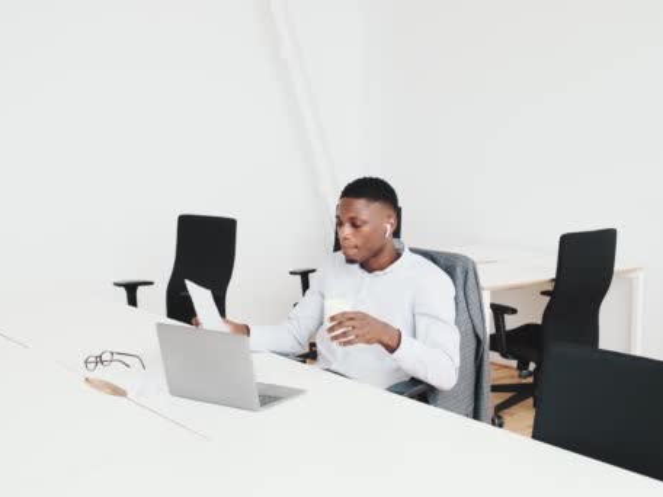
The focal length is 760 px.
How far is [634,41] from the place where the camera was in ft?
13.2

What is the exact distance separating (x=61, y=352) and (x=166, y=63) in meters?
2.78

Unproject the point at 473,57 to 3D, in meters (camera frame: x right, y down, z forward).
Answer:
(0.92, -1.24, 4.91)

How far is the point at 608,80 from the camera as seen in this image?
416 centimetres

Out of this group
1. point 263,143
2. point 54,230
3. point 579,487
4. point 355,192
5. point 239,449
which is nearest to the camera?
point 579,487

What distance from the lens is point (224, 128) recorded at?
5.04 m

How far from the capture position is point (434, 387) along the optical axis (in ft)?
7.07

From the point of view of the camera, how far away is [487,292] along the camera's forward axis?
11.4ft

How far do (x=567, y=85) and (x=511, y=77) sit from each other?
0.43 meters

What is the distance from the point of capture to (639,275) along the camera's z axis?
3.99m

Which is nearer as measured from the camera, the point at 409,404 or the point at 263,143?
the point at 409,404

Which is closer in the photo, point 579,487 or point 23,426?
point 579,487

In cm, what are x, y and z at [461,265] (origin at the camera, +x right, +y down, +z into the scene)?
(40, 5, 231)

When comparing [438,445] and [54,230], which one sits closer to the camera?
[438,445]

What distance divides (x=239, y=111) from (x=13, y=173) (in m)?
1.51

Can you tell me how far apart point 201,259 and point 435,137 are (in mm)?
2168

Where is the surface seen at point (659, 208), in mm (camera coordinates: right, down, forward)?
(1742, -213, 3969)

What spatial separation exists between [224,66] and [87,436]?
3.73 meters

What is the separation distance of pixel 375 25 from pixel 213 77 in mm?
1397

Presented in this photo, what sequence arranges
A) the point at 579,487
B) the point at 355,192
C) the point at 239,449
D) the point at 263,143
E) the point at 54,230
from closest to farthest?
the point at 579,487, the point at 239,449, the point at 355,192, the point at 54,230, the point at 263,143

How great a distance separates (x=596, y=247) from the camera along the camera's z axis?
3.34 m

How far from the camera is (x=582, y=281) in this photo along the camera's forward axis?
10.9 ft

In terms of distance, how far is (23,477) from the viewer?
142 cm
